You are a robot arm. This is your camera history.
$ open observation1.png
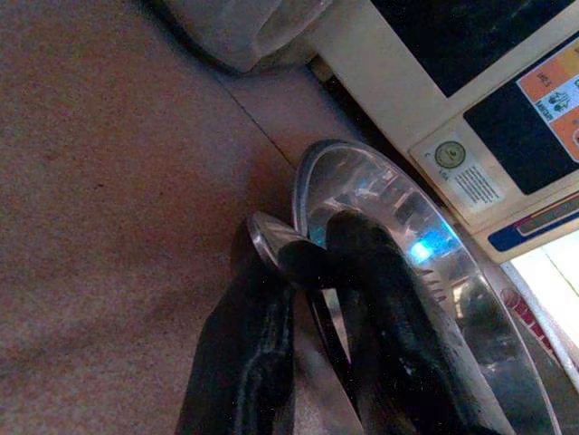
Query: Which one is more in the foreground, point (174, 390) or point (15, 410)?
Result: point (15, 410)
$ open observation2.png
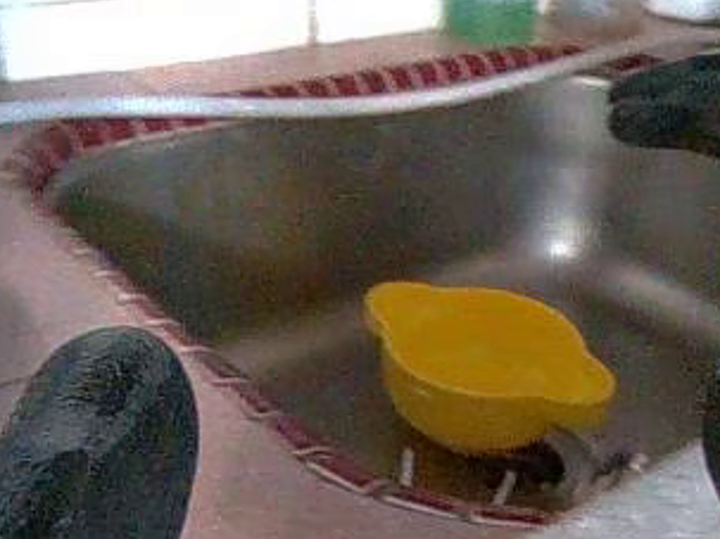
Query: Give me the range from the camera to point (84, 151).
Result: 436 mm
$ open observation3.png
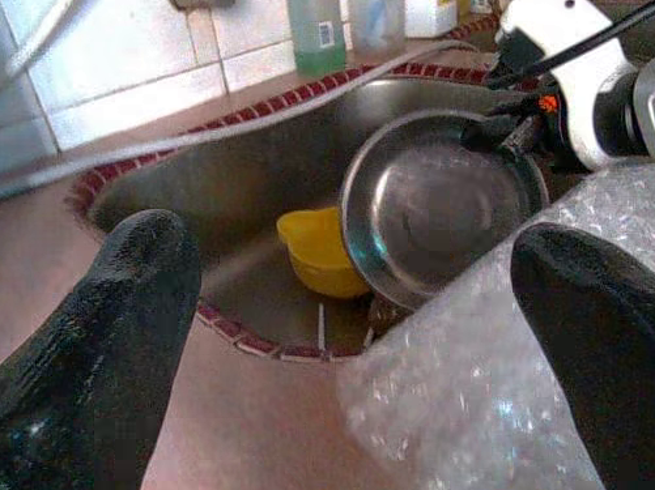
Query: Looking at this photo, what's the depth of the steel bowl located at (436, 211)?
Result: 430 mm
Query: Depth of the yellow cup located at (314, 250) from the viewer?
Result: 476 mm
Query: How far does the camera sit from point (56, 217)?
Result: 360 mm
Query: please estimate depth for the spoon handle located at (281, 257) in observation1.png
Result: 80 mm
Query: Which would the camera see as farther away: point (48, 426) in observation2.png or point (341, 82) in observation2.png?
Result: point (341, 82) in observation2.png
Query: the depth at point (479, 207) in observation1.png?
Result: 252 mm
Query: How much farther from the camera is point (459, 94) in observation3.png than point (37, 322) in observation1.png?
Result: 485 mm
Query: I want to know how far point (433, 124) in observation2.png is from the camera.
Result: 550 mm
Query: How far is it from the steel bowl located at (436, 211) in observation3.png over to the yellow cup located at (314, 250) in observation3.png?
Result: 116 mm
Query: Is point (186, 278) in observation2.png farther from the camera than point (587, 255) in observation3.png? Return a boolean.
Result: true
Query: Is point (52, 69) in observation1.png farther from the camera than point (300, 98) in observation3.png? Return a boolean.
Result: false
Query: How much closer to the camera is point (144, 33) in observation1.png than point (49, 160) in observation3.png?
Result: 296 mm
